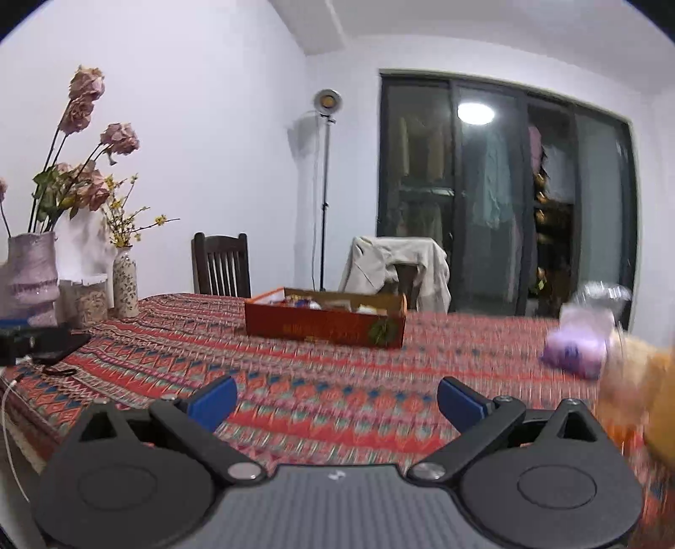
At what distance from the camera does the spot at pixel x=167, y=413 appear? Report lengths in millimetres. I'd say 76 millimetres.
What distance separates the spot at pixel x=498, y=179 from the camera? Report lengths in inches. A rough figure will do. The camera is 90 inches from the spot at pixel x=498, y=179.
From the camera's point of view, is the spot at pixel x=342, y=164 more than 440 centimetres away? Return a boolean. False
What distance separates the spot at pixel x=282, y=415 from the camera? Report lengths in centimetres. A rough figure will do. It's 35 centimetres away.
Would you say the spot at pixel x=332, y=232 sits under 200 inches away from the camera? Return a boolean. True
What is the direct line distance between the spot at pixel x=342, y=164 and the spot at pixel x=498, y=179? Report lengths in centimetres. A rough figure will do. Approximately 135 centimetres.
